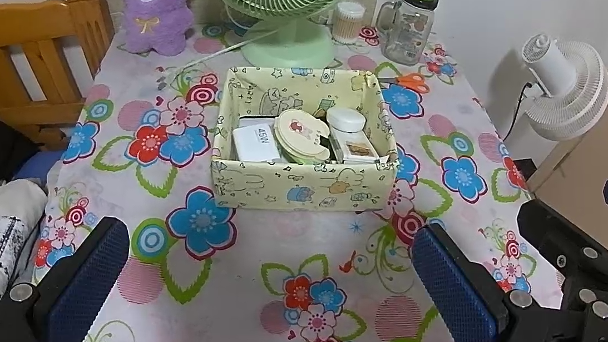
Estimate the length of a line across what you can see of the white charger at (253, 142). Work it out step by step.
Actual size ≈ 4.7 cm
Endpoints: (234, 147), (274, 138)
Size in the image = √((274 − 234)² + (147 − 138)²) = 41 px
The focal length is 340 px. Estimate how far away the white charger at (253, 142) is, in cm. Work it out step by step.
Depth = focal length × actual size ÷ size in the image = 340 × 4.7 ÷ 41 = 39.0 cm
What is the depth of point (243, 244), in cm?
37.7
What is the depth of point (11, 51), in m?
0.65
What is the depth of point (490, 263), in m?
0.35
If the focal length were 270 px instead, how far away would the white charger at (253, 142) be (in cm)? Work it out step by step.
Depth = focal length × actual size ÷ size in the image = 270 × 4.7 ÷ 41 = 31.0 cm
